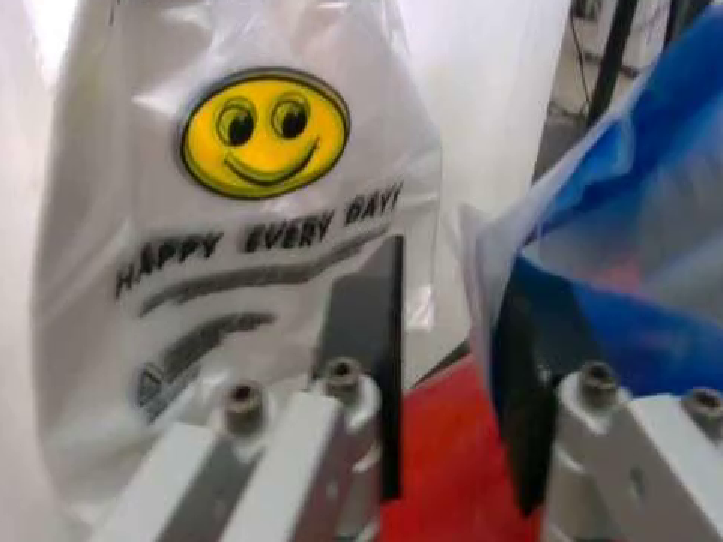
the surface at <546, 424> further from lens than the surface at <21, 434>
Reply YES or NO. NO
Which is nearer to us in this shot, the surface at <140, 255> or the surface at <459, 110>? The surface at <140, 255>
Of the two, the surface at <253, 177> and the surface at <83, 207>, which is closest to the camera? The surface at <83, 207>
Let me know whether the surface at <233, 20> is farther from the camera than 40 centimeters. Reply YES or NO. NO
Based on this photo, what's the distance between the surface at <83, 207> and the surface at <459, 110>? 38.0 centimeters
